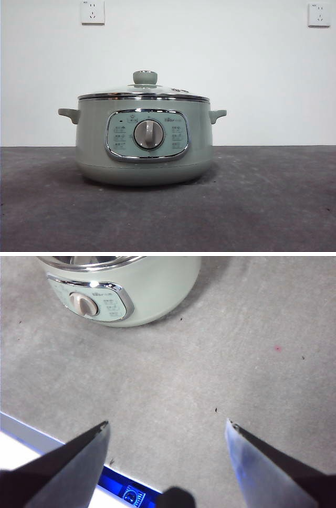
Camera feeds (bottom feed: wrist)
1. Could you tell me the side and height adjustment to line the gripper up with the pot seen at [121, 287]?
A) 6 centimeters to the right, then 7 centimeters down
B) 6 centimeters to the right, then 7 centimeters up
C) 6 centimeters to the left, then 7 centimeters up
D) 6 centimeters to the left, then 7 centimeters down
C)
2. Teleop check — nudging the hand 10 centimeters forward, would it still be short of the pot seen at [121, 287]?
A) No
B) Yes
B)
